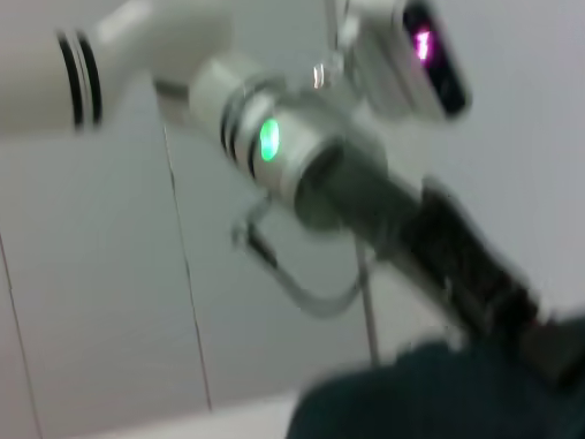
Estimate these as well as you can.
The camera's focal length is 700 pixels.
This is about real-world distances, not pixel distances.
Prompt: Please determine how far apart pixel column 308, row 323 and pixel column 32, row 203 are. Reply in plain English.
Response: Around 61 cm.

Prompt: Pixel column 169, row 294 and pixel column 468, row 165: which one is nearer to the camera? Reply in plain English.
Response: Pixel column 468, row 165 is the nearer one.

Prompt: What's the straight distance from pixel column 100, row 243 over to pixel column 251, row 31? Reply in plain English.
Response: It's about 51 cm.

